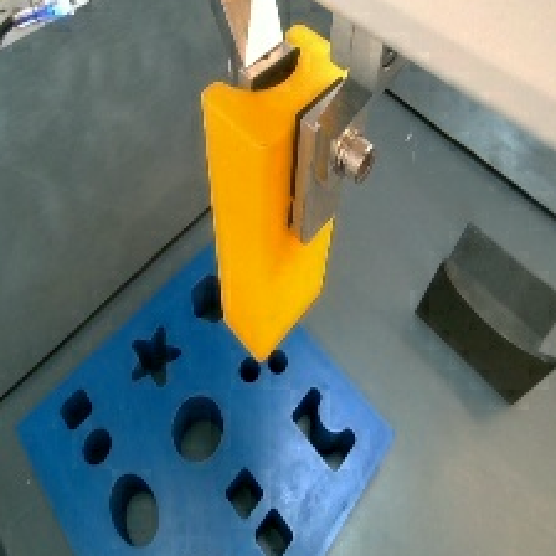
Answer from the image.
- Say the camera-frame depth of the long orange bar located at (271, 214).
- about 13.0 cm
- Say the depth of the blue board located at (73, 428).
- about 34.0 cm
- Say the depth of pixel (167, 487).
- about 30.4 cm
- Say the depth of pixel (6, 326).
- about 35.5 cm
